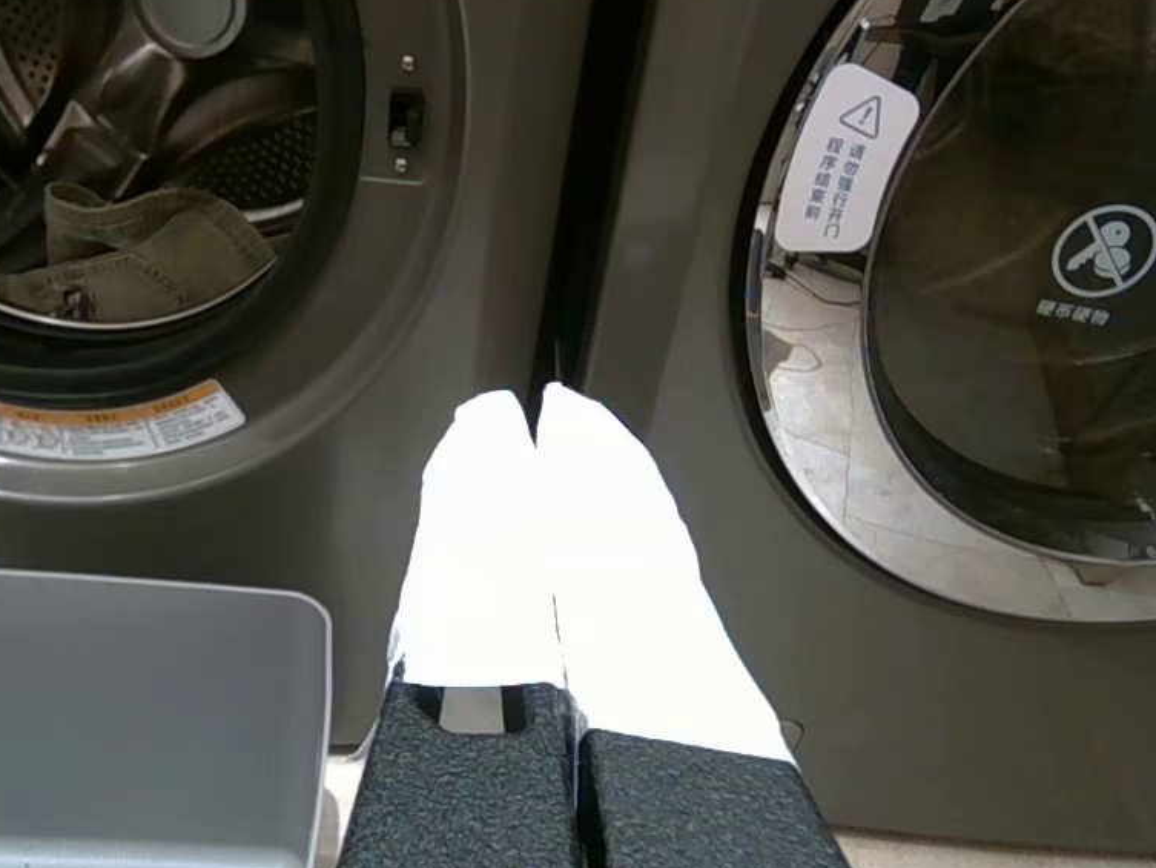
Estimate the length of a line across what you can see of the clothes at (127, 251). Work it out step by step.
True size ≈ 9.9 cm
Endpoints: (125, 322), (130, 200)
Apparent size = √((130 − 125)² + (322 − 200)²) = 122 px
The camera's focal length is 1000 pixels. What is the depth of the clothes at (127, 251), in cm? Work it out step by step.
Depth = focal length × true size / apparent size = 1000 × 9.9 / 122 = 81.1 cm
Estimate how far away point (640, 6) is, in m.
0.558
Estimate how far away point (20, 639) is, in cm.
68.9
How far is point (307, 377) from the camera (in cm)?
71.3
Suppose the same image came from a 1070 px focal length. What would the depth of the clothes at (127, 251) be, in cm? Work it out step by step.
Depth = focal length × true size / apparent size = 1070 × 9.9 / 122 = 86.8 cm
